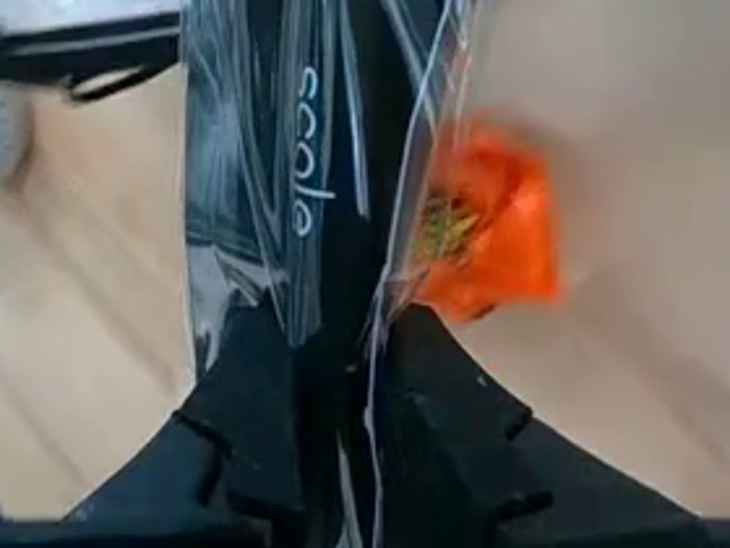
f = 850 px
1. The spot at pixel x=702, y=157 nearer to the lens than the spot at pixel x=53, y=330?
Yep.
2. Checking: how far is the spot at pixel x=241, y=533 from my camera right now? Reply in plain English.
The spot at pixel x=241, y=533 has a depth from the camera of 3.8 cm.
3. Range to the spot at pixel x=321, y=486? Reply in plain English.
From the viewpoint of this photo, the spot at pixel x=321, y=486 is 9.7 cm away.
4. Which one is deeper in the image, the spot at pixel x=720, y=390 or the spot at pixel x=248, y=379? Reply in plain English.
When the spot at pixel x=248, y=379 and the spot at pixel x=720, y=390 are compared by camera distance, the farther is the spot at pixel x=720, y=390.
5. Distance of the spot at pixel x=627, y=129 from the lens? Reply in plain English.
The distance from the camera to the spot at pixel x=627, y=129 comes out to 19.2 cm.
